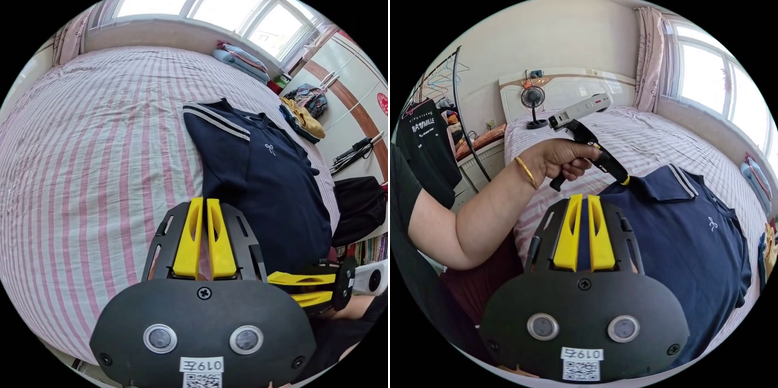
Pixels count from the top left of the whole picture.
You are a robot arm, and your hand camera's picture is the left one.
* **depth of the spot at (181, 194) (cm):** 27.0
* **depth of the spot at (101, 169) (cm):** 22.8
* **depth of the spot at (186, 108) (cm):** 35.7
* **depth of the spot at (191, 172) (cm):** 29.6
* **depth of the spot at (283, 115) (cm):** 79.9
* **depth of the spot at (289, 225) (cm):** 32.2
